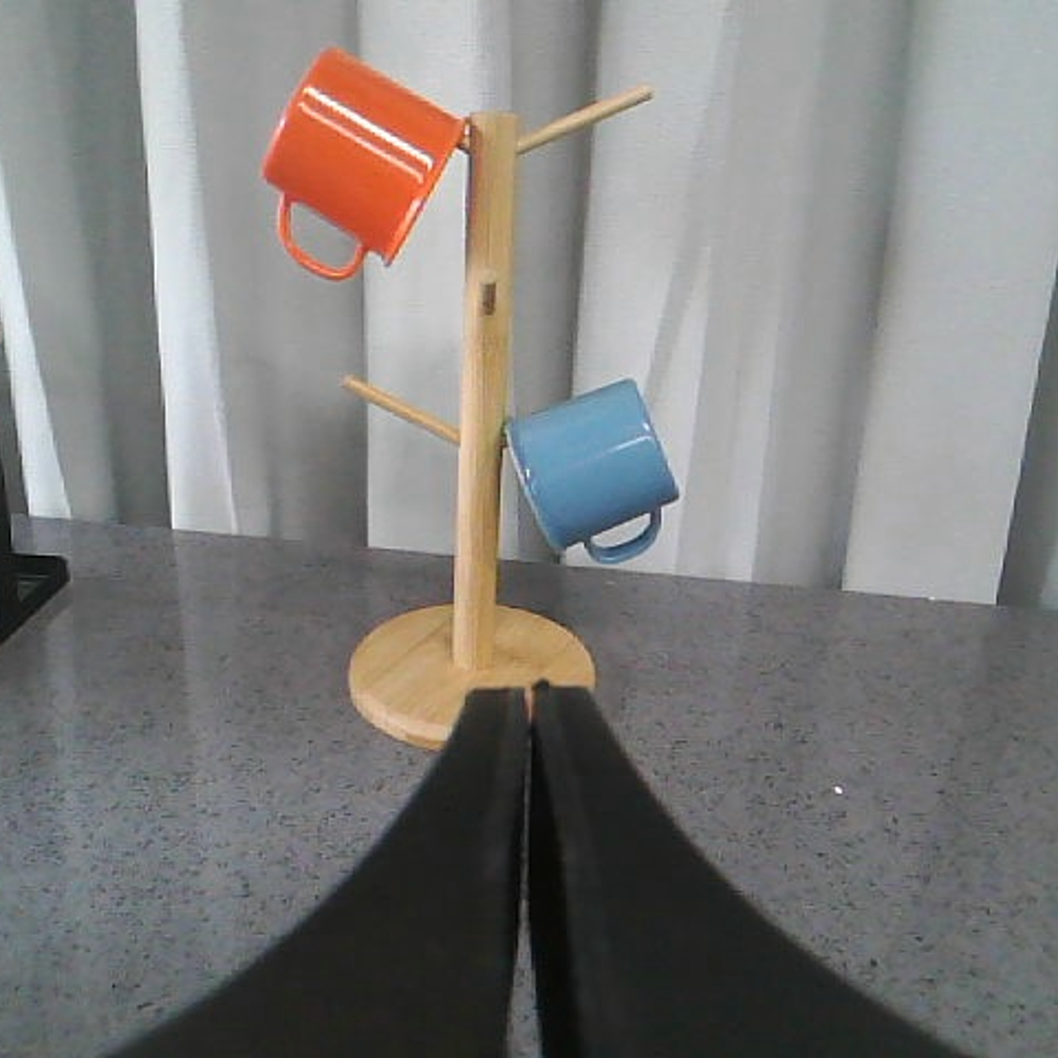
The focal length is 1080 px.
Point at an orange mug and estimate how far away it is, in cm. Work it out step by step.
Pixel: (351, 150)
Endpoints: (276, 128), (420, 215)
Size in the image = sqrt((420 - 276)**2 + (215 - 128)**2) = 168 px
True size ~ 7.0 cm
Depth = focal length * true size / size in the image = 1080 * 7.0 / 168 = 45.0 cm
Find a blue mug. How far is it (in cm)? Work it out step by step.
Pixel: (591, 468)
Endpoints: (530, 504), (665, 455)
Size in the image = sqrt((665 - 530)**2 + (504 - 455)**2) = 144 px
True size ~ 6.8 cm
Depth = focal length * true size / size in the image = 1080 * 6.8 / 144 = 51.0 cm
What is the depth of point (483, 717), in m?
0.10
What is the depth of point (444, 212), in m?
0.65
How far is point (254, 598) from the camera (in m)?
0.65
